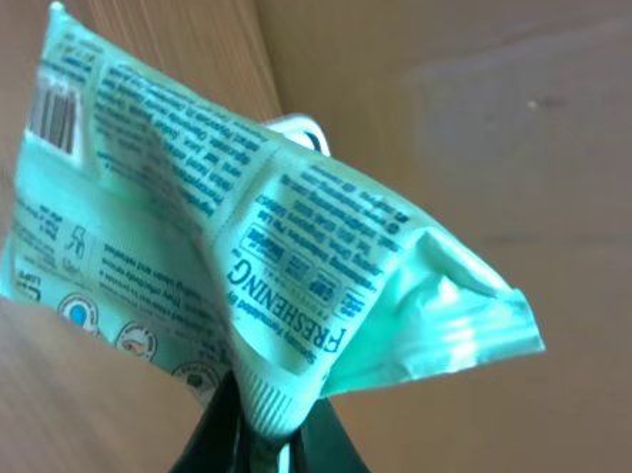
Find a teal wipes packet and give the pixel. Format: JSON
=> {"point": [231, 245]}
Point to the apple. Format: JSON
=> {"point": null}
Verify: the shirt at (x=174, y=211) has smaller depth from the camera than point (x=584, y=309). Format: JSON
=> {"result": null}
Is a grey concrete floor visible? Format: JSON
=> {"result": false}
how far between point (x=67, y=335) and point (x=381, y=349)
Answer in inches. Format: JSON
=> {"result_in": 11.1}
